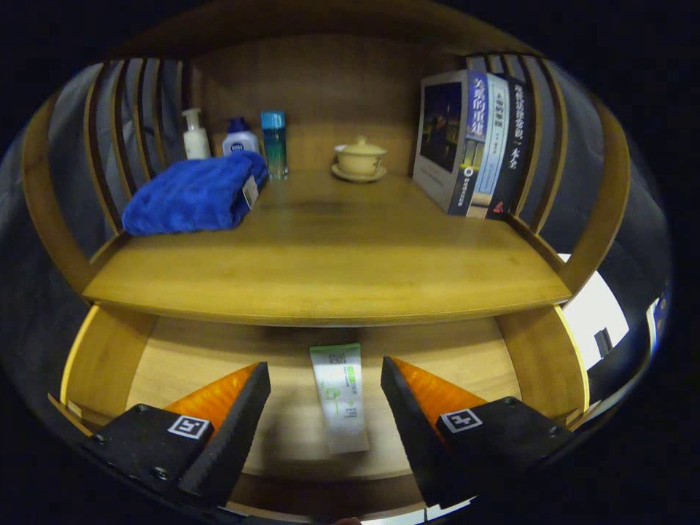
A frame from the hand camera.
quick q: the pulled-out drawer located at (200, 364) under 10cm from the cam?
nope
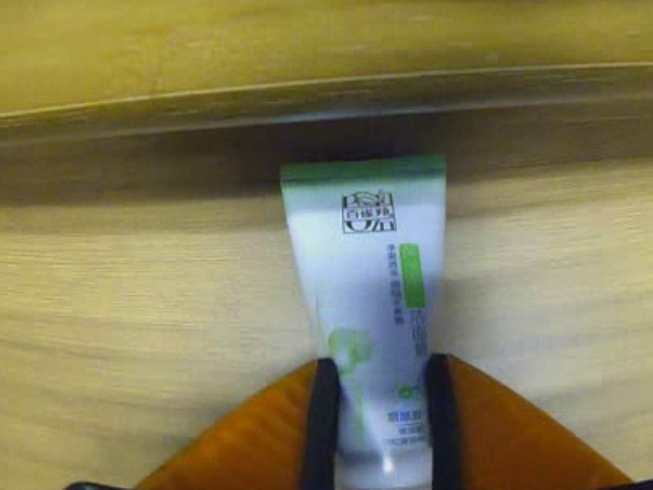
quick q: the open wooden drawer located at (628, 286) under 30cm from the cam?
yep
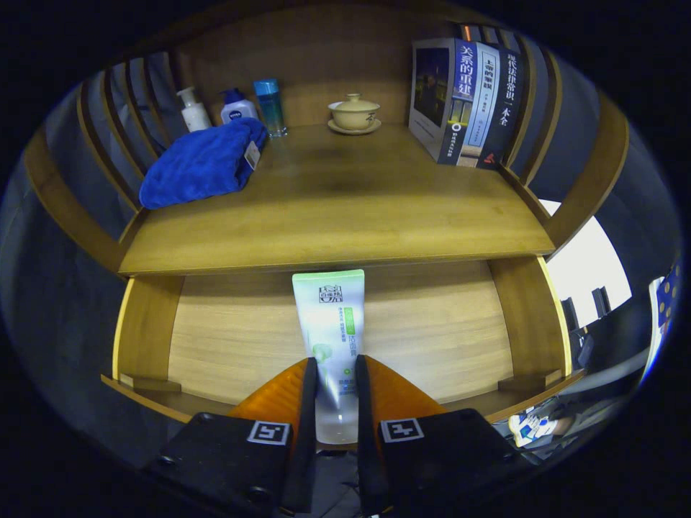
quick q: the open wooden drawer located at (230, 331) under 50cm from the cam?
yep
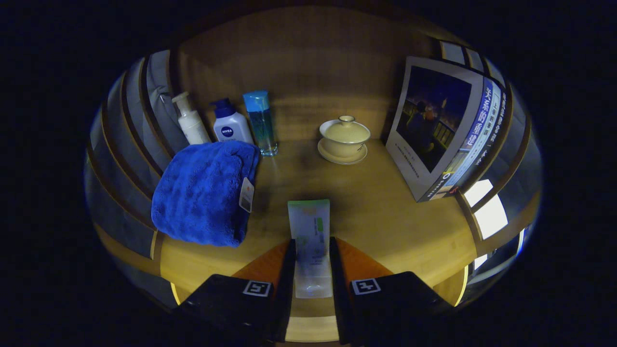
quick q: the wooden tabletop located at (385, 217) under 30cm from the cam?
yep
